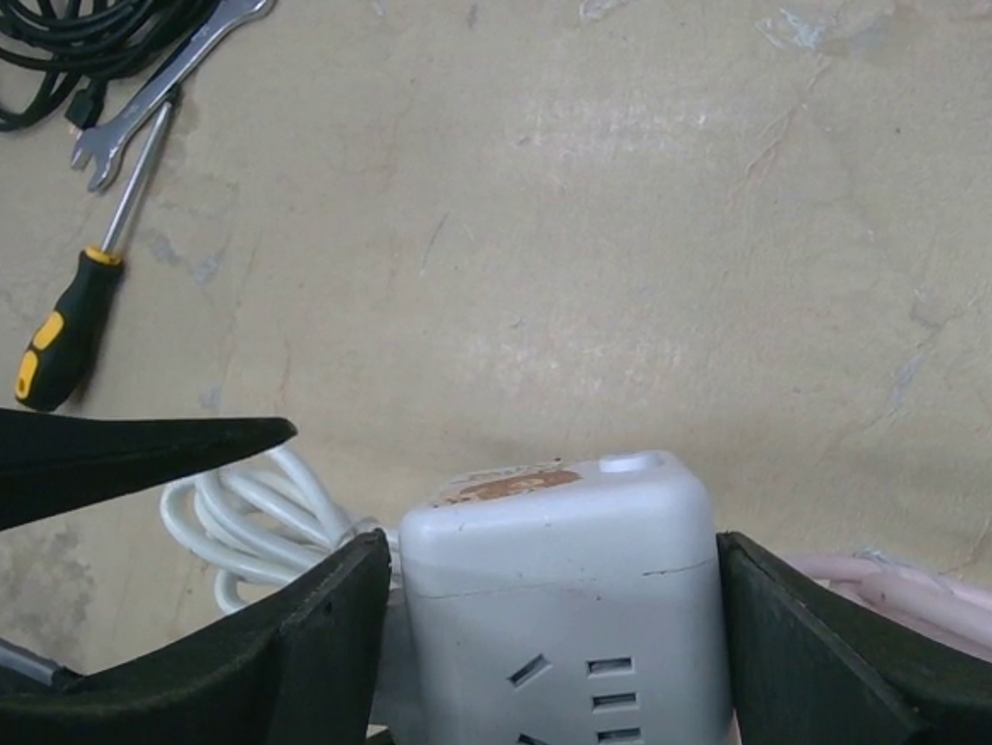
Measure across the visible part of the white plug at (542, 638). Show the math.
Real size ≈ 5.4 cm
Edge pixels: (415, 653), (721, 619)
Size in pixels = √((721 − 415)² + (653 − 619)²) = 308 px
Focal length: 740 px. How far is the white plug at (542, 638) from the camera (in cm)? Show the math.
Distance from the camera = focal length × real size ÷ size in pixels = 740 × 5.4 ÷ 308 = 13.0 cm
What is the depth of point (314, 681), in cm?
9.9
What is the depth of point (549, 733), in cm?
12.8
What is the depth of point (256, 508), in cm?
21.9
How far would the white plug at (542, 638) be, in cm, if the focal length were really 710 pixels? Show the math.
Distance from the camera = focal length × real size ÷ size in pixels = 710 × 5.4 ÷ 308 = 12.4 cm
